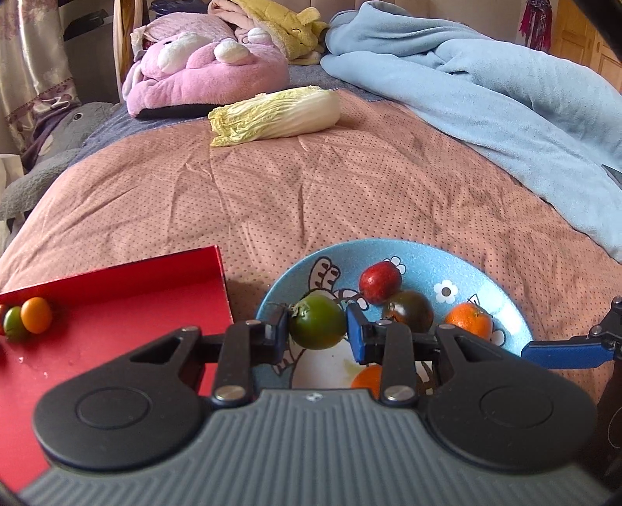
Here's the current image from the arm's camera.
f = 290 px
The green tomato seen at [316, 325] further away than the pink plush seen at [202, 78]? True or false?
false
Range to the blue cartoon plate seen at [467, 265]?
approx. 224 mm
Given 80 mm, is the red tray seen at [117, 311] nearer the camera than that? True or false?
false
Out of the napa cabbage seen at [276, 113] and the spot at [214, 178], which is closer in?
the spot at [214, 178]
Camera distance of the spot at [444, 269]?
approx. 234 mm
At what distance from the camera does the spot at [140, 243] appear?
approx. 253 mm
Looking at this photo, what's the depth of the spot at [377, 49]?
approx. 697 mm
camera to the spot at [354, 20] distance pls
approx. 686 mm
